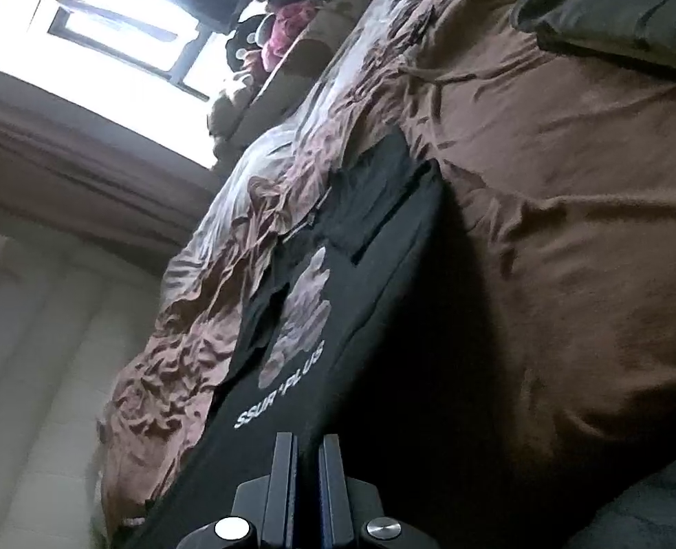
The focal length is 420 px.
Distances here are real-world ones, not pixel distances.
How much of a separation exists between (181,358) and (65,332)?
808 millimetres

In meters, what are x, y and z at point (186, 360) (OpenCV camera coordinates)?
(-0.394, 0.216, 1.076)

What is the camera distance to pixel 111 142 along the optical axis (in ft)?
5.799

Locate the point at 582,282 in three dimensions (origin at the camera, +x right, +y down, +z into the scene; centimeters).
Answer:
(13.2, 0.0, 21.1)

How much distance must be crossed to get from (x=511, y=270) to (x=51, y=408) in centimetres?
152.0

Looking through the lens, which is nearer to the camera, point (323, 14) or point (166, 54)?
point (323, 14)

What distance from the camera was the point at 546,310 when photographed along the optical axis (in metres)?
0.225

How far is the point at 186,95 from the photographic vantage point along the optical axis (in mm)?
2493

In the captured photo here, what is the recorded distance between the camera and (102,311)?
5.619 ft

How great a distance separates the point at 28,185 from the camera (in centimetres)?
172.6

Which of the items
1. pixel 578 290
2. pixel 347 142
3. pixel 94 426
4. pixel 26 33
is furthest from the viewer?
pixel 26 33

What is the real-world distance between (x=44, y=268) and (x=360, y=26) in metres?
1.687

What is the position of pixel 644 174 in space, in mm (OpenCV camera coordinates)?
(175, -65, 201)

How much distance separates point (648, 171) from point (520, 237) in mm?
100

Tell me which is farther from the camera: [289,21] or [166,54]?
[166,54]

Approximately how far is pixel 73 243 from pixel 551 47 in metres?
2.167

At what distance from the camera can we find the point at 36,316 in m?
1.492

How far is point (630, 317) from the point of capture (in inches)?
6.77

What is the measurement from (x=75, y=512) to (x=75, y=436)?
28.1 cm

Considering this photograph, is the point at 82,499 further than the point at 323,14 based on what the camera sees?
No

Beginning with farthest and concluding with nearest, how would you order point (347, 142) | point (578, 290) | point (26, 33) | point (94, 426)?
point (26, 33) > point (94, 426) > point (347, 142) > point (578, 290)

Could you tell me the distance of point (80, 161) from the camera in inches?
67.97

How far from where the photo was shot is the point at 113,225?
194.4 cm
